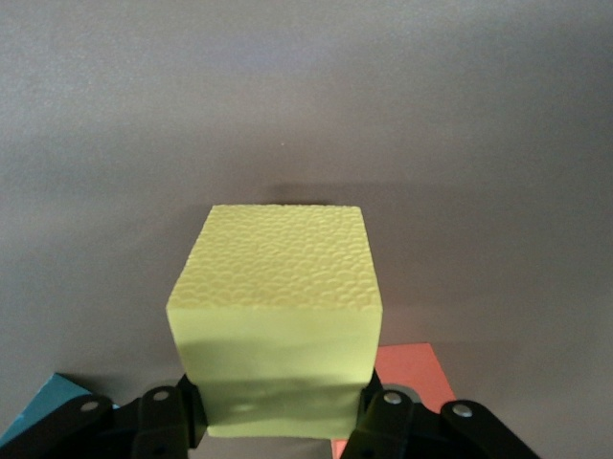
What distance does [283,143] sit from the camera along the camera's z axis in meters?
0.166

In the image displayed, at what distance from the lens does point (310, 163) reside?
6.70 inches

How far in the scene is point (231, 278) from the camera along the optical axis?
110 mm

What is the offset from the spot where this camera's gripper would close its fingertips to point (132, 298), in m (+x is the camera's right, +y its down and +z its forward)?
(-0.084, -0.027, 0.033)

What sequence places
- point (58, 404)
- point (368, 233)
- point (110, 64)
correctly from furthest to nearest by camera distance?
point (58, 404), point (368, 233), point (110, 64)

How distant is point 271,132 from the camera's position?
164mm

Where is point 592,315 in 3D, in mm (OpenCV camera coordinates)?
(163, 47, 211)

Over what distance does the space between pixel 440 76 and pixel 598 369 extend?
0.686 ft

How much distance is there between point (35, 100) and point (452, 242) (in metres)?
0.201

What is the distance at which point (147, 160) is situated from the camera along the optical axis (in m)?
0.167

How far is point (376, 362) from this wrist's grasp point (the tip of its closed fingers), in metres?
0.064

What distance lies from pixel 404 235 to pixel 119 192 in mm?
139

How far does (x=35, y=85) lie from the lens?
15.3 cm

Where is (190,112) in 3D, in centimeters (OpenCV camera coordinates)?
(-5.1, -5.2, 15.9)

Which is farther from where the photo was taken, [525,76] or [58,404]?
[58,404]

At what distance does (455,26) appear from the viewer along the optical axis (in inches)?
5.85

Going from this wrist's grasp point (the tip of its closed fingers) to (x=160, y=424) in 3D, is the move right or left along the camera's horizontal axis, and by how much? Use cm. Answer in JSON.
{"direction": "left", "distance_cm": 2.9}

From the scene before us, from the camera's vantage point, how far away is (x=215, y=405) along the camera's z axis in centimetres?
12.2

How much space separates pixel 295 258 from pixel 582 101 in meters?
0.148

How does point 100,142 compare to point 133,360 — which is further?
point 133,360

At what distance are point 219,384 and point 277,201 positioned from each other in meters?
0.088

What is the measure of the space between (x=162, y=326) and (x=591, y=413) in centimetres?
28.1

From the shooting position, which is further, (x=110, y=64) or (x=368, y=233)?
(x=368, y=233)

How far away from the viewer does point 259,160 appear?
169 millimetres

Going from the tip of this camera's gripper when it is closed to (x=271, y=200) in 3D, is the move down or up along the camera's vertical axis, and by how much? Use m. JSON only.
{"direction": "up", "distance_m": 0.078}

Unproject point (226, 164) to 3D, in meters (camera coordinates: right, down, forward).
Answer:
(-0.038, -0.031, 0.169)

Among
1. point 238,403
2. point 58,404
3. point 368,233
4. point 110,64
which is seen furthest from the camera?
point 58,404
